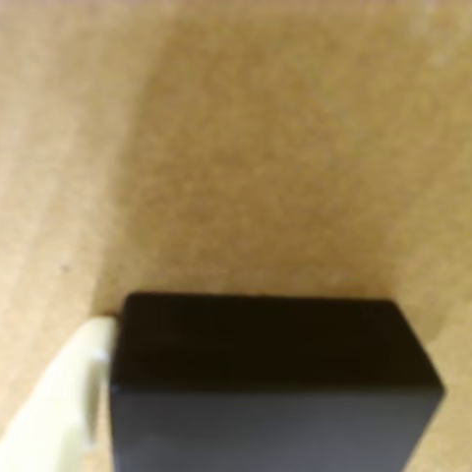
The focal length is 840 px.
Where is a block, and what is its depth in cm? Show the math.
Pixel: (273, 378)
Opposite edges: (111, 382), (441, 382)
Size in pixels = 441 - 111 = 330 px
Actual size ≈ 3.9 cm
Distance = focal length × actual size / size in pixels = 840 × 3.9 / 330 = 9.9 cm
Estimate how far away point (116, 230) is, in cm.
10.1
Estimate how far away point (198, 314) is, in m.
0.105
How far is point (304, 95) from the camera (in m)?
0.094
